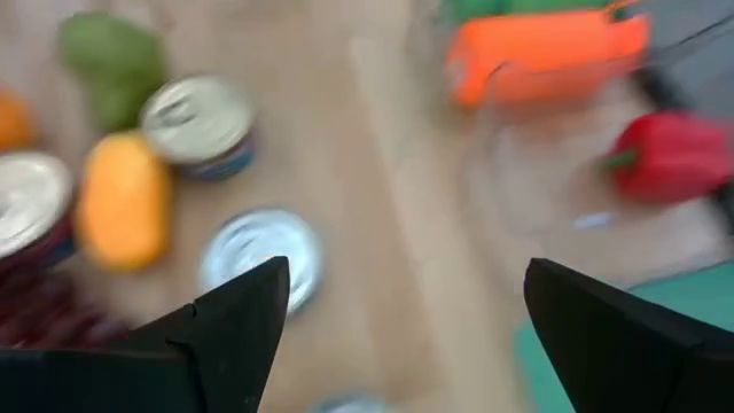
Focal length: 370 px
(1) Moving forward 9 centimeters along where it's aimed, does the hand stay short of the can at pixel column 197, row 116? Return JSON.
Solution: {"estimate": true}
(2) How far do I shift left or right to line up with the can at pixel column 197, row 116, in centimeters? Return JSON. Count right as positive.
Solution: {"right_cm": -14.8}
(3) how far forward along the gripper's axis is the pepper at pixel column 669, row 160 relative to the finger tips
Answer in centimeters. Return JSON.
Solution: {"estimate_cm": 19.8}
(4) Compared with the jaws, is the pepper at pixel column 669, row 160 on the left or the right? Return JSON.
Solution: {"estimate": "right"}
